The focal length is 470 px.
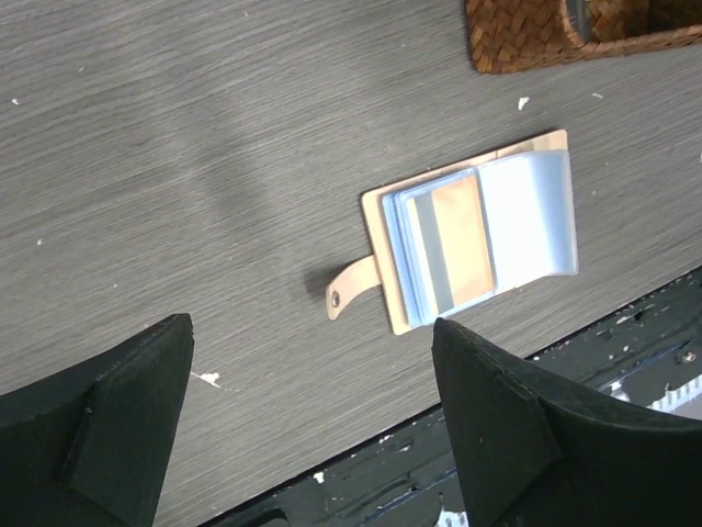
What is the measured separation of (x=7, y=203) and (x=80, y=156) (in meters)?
0.045

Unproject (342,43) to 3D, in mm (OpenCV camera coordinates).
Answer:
(-5, -131, 281)

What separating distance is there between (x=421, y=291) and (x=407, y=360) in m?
0.057

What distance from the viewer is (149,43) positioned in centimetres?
24.5

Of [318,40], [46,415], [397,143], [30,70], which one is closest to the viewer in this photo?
[46,415]

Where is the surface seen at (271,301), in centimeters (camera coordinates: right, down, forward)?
(-5.1, 2.4, 30.2)

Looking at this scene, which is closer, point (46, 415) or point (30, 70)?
point (46, 415)

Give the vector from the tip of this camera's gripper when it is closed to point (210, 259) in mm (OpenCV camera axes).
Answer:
(-72, -21, 133)

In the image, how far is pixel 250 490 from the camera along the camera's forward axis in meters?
0.329

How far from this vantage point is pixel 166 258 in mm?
272

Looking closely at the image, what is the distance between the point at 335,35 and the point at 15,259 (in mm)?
220

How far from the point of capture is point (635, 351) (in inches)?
17.07

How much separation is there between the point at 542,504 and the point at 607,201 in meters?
0.357

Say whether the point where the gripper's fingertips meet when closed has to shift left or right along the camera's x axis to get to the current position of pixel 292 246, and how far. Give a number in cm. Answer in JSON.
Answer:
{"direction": "left", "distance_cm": 2.4}

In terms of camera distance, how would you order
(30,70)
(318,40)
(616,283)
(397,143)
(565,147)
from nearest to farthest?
(30,70) → (318,40) → (397,143) → (565,147) → (616,283)

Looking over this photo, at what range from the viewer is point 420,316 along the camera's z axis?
0.334 meters

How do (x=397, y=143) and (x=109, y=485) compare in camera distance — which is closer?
(x=109, y=485)

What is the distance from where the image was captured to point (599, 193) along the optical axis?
37.7 cm

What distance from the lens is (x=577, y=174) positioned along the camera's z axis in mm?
366

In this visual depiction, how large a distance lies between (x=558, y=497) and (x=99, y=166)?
0.259 m

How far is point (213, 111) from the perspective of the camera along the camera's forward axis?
264mm

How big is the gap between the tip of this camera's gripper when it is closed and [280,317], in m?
0.162

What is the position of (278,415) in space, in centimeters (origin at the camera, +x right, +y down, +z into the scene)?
(-5.1, 10.5, 32.3)

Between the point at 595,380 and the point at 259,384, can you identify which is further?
the point at 595,380

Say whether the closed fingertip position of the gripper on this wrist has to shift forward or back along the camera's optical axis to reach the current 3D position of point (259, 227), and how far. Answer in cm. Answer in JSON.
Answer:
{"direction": "forward", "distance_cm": 14.0}

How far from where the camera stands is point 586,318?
0.403m

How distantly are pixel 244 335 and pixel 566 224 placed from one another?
0.230 metres
